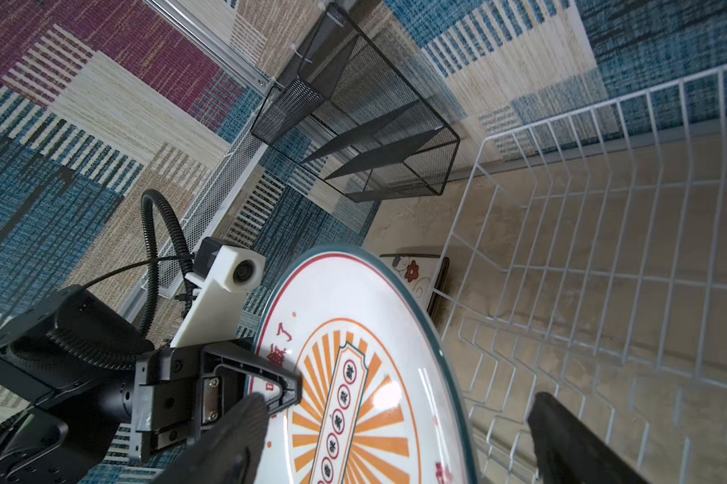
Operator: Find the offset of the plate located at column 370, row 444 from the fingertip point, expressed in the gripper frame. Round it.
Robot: 1 cm left, then 6 cm down, then 3 cm forward
